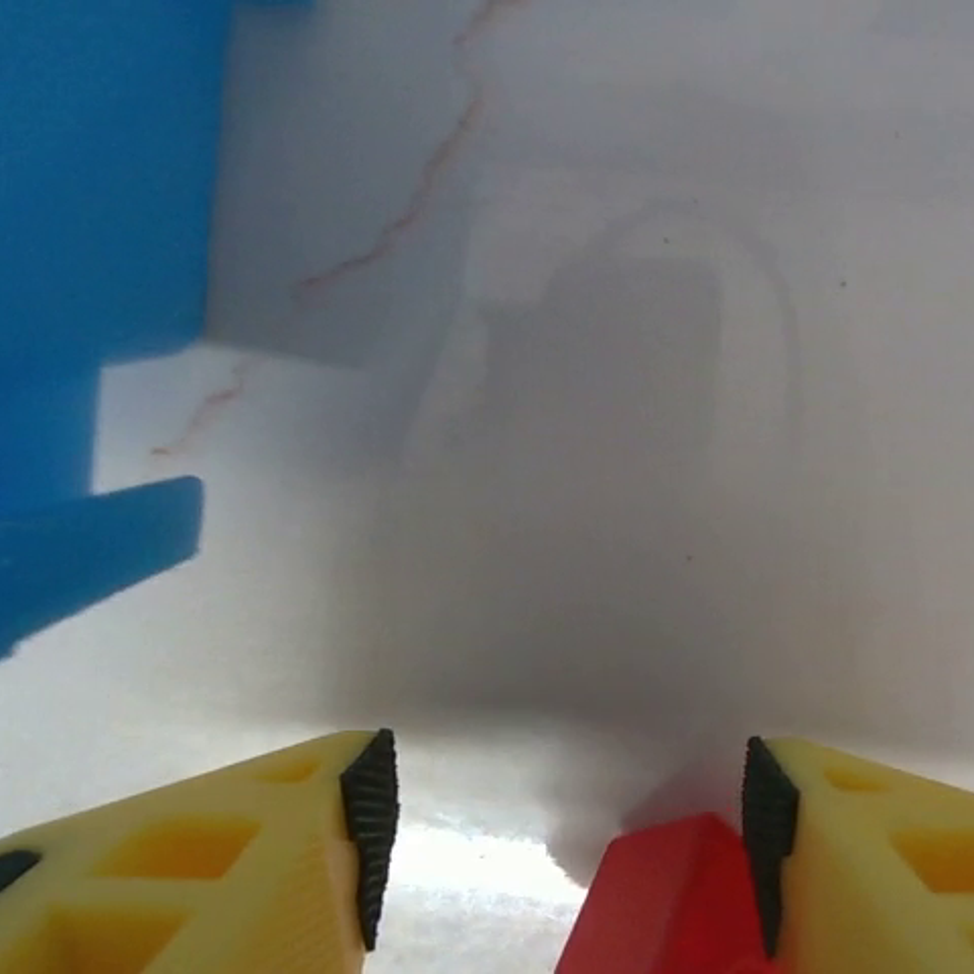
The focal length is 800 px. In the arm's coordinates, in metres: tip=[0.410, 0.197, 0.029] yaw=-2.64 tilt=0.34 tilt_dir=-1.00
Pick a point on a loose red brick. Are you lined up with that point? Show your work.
Loose red brick: at (670, 906)
Spot straight below the gripper: (573, 730)
Gap right in the picture ≈ 0.011 m
Gap up in the picture ≈ -0.013 m
Picture right, in the arm's axes = (cos(yaw), sin(yaw)) = (cos(-2.64), sin(-2.64)) = (-0.877, -0.481)
Picture up, in the arm's axes = (-sin(yaw), cos(yaw)) = (0.481, -0.877)
Move = gap right · picture right + gap up · picture up = 0.011 · (-0.877, -0.481) + (-0.013) · (0.481, -0.877) = (-0.016, 0.006) m
Goal = tip + move = (0.410, 0.197) + (-0.016, 0.006) = (0.394, 0.203) m
Distance to move = √((-0.016)² + 0.006²) = 0.017 m
Lined up (within 0.02 m)? 0.017 < 0.02, so yes
